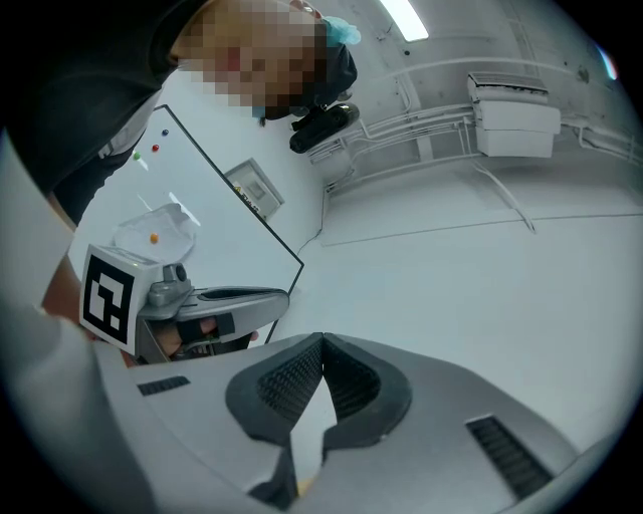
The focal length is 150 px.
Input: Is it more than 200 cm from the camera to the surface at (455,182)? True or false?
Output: false
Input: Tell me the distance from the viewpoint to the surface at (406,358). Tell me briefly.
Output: Looks like 6.4 cm.
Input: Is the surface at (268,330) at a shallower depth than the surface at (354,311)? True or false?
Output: true
